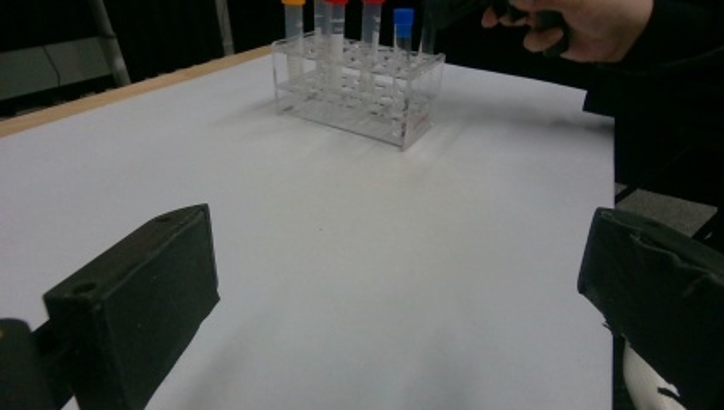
Less than 50 centimetres from the camera: is that where the surface at (x=506, y=313) is? Write 1 for yes and 0 for no.
Answer:
1
I want to know how far the surface at (x=277, y=19) is from the camera.
Answer:
142.1 centimetres
Along the viewing direction, how far away is the surface at (x=465, y=101)?
Answer:
46.9 centimetres
Checking: how far is the surface at (x=557, y=228) from my camera right now?
Answer:
26.7 centimetres
Identify whichever of the surface at (x=260, y=306) and the surface at (x=366, y=87) lies farther from the camera.
Answer:
The surface at (x=366, y=87)
depth from camera for the surface at (x=169, y=48)
Answer:
214.9 centimetres
Judging from the image, how far is the surface at (x=169, y=48) from the surface at (x=277, y=19)?
Answer:
109.6 centimetres
